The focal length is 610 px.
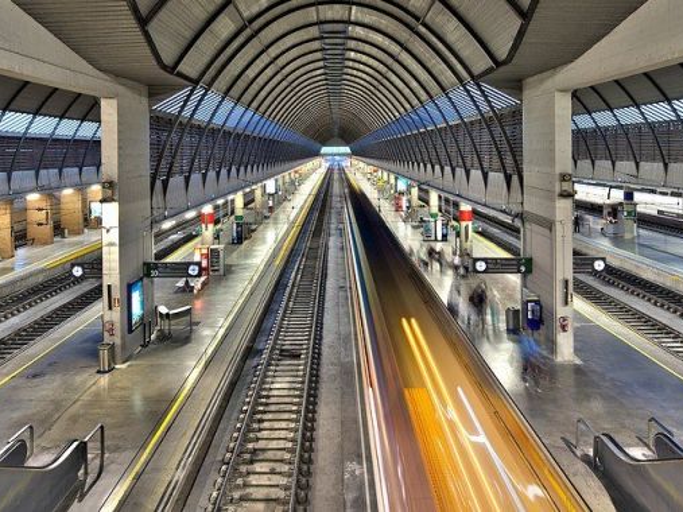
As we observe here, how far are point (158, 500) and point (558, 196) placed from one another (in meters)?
14.3

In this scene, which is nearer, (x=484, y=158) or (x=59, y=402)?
(x=59, y=402)

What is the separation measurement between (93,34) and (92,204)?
2986cm

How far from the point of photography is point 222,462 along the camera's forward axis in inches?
495

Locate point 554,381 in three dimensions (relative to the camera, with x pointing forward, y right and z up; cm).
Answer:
(1711, 598, -354)

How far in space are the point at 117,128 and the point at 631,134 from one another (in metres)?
29.7

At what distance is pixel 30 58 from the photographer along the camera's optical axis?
45.5ft

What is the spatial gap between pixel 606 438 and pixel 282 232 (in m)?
42.8

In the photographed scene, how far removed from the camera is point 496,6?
17.4m

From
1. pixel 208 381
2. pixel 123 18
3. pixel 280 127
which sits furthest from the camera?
pixel 280 127

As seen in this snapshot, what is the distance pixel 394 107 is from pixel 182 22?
116 ft

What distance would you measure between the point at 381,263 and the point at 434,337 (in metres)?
16.8

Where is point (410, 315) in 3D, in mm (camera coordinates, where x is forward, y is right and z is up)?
(25224, 2852, -2492)

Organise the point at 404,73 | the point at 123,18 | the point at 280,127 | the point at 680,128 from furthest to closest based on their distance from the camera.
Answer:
the point at 280,127 → the point at 404,73 → the point at 680,128 → the point at 123,18

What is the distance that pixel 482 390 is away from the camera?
16.4 meters

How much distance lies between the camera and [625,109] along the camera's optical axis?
113ft

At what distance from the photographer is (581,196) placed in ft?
185

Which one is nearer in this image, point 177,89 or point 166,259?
point 177,89

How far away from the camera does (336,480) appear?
11827mm

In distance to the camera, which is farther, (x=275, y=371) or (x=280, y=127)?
(x=280, y=127)

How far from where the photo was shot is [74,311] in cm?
2602

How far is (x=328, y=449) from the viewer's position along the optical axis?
43.3 feet

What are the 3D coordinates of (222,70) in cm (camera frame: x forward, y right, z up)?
(2680, -525, 820)
